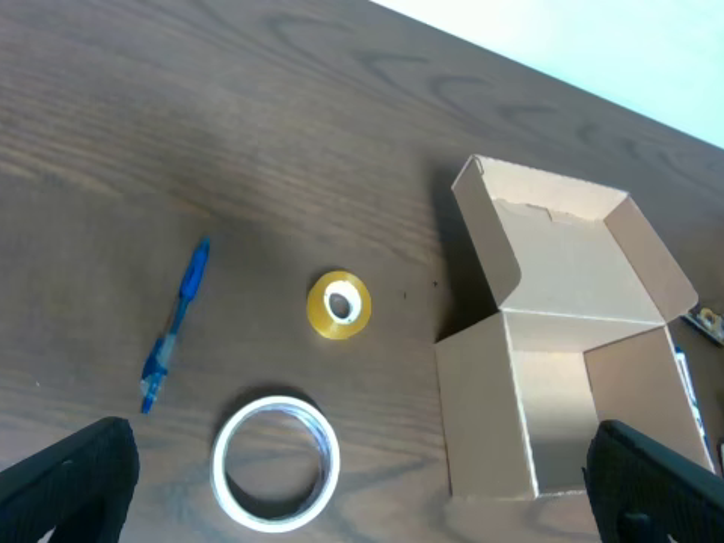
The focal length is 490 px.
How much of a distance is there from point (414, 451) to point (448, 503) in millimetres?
50

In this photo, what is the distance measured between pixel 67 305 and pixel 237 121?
22.4 centimetres

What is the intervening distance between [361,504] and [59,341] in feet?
0.823

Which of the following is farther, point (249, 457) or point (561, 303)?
point (561, 303)

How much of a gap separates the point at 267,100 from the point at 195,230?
0.164m

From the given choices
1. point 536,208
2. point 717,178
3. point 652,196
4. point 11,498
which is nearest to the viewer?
point 11,498

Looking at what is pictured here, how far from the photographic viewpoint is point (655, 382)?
45.1 cm

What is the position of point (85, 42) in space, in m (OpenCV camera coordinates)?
(-0.246, -0.203, 0.430)

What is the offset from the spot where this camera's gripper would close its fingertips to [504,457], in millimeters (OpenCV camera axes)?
(106, 102, 262)

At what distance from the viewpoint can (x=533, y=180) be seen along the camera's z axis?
1.523 ft

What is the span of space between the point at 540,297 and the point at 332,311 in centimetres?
17.4

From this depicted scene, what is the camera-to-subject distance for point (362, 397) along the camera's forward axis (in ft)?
1.349

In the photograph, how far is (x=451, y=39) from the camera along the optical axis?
64.6 cm

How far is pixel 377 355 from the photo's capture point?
431mm

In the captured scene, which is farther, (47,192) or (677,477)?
(47,192)

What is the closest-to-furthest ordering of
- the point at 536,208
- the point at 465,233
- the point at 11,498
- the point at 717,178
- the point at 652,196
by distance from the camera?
1. the point at 11,498
2. the point at 536,208
3. the point at 465,233
4. the point at 652,196
5. the point at 717,178

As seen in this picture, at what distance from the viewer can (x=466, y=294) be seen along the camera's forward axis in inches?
19.51

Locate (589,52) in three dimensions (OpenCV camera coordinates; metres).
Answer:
(0.313, -0.303, 0.674)

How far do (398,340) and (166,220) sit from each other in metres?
0.224

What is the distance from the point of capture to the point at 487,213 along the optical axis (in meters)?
0.403

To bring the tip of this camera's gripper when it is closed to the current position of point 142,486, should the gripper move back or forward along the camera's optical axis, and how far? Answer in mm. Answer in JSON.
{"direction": "forward", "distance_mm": 229}

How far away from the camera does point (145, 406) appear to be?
1.111ft

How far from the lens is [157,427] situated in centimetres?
34.1

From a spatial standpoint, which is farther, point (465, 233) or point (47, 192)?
point (465, 233)

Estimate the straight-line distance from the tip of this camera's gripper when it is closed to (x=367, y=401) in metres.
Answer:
0.324

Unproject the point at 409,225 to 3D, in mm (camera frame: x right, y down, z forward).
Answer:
(48, -47, 499)

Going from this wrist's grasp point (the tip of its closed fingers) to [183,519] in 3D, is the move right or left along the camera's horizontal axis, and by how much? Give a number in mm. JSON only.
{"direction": "left", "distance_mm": 119}
